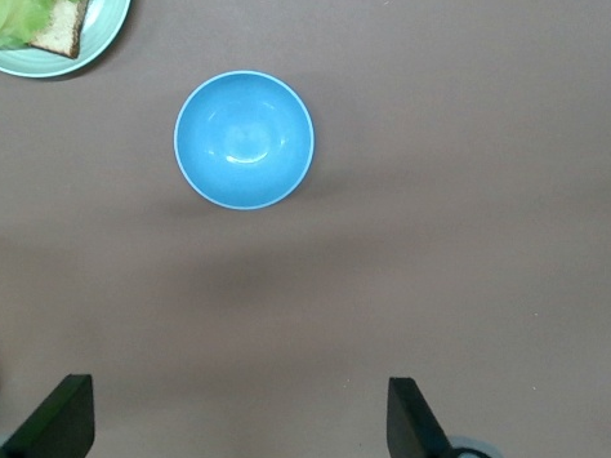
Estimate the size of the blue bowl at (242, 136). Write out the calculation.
Real size ≈ 13.5 cm
Edges: (174, 140), (313, 140)
Size in pixels = 313 − 174 = 139 px
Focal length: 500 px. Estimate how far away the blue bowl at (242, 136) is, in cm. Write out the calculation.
Depth = focal length × real size / size in pixels = 500 × 13.5 / 139 = 48.6 cm
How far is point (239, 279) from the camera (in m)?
0.57
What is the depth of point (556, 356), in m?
0.60
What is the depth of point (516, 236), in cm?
56.4
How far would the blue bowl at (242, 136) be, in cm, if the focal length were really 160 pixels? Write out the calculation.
Depth = focal length × real size / size in pixels = 160 × 13.5 / 139 = 15.5 cm
